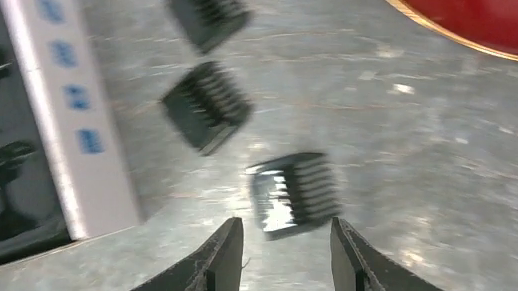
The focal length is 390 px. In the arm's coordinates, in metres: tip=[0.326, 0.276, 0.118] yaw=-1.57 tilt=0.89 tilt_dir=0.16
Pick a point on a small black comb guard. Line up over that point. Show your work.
Small black comb guard: at (292, 186)
Where the gripper would land: (320, 206)
Offset right in the picture: about -0.018 m
Offset up in the picture: about 0.013 m
Picture right, in the arm's axes = (cos(yaw), sin(yaw)) = (cos(-1.57), sin(-1.57)) = (0.001, -1.000)
Picture up, in the arm's axes = (-sin(yaw), cos(yaw)) = (1.000, 0.001)
Move = offset right * picture right + offset up * picture up = -0.018 * (0.001, -1.000) + 0.013 * (1.000, 0.001) = (0.013, 0.018) m
Target = tip + move = (0.326, 0.276) + (0.013, 0.018) = (0.339, 0.294) m
Distance to move = sqrt(0.013^2 + 0.018^2) = 0.022 m
Already lined up (within 0.02 m)? 0.022 >= 0.02, so no
